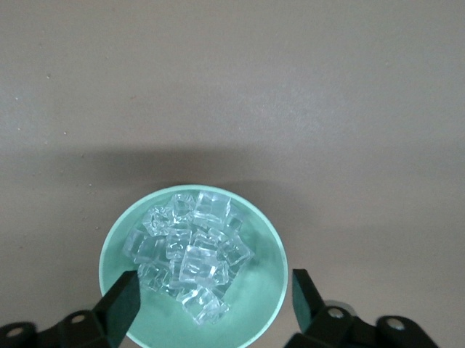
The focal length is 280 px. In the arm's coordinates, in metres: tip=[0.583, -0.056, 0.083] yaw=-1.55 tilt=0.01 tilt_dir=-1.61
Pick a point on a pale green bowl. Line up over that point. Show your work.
Pale green bowl: pixel (162, 325)
Spot straight below the gripper: (219, 238)
Offset right in the image ≈ -0.047 m
Offset up in the image ≈ -0.071 m
Image right, in the arm's axes = (cos(yaw), sin(yaw)) = (cos(-1.55), sin(-1.55)) = (0.021, -1.000)
Image up, in the arm's axes = (-sin(yaw), cos(yaw)) = (1.000, 0.021)
Move = offset right × image right + offset up × image up = -0.047 × (0.021, -1.000) + (-0.071) × (1.000, 0.021) = (-0.072, 0.046) m
New position = tip + move = (0.583, -0.056) + (-0.072, 0.046) = (0.511, -0.010) m
Distance to move = √((-0.072)² + 0.046²) = 0.085 m
Lined up to begin with (within 0.02 m)? 0.085 ≥ 0.02, so no
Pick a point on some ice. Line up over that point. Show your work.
Ice: pixel (212, 208)
Spot straight below the gripper: (219, 238)
Offset right in the image ≈ -0.003 m
Offset up in the image ≈ 0.028 m
Image right, in the arm's axes = (cos(yaw), sin(yaw)) = (cos(-1.55), sin(-1.55)) = (0.021, -1.000)
Image up, in the arm's axes = (-sin(yaw), cos(yaw)) = (1.000, 0.021)
Move = offset right × image right + offset up × image up = -0.003 × (0.021, -1.000) + 0.028 × (1.000, 0.021) = (0.028, 0.004) m
New position = tip + move = (0.583, -0.056) + (0.028, 0.004) = (0.611, -0.052) m
Distance to move = √(0.028² + 0.004²) = 0.028 m
Lined up to begin with (within 0.02 m)? 0.028 ≥ 0.02, so no
